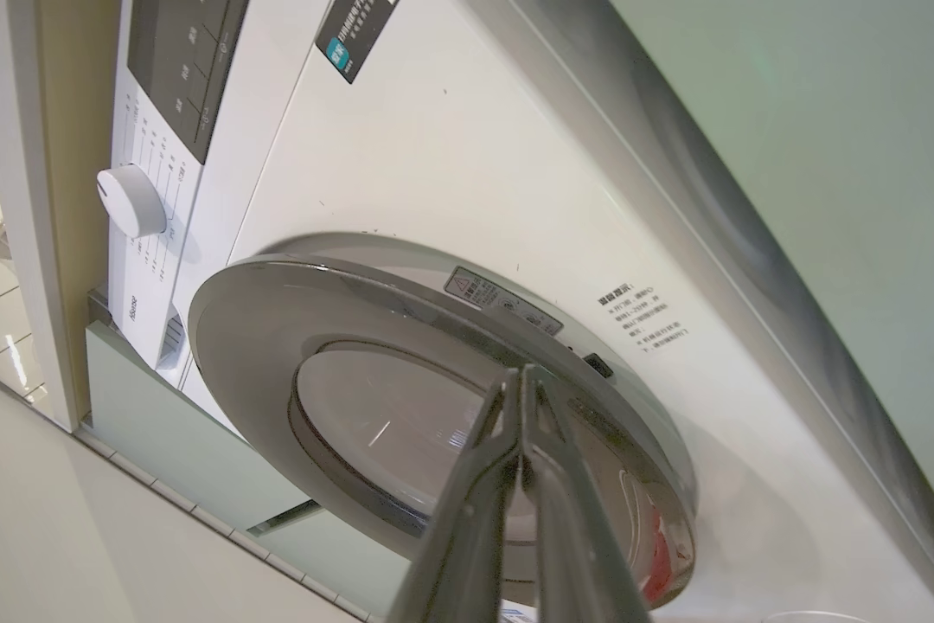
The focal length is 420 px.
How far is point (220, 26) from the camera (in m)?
0.216
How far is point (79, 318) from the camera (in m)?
0.505
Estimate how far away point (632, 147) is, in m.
0.191
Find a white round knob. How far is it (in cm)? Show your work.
Location: (130, 201)
Edge pixels: (120, 165), (144, 237)
Size in the image = √((144 - 120)² + (237 - 165)²) = 76 px
Actual size ≈ 5.4 cm
Depth = focal length · actual size / size in the image = 420 · 5.4 / 76 = 29.8 cm
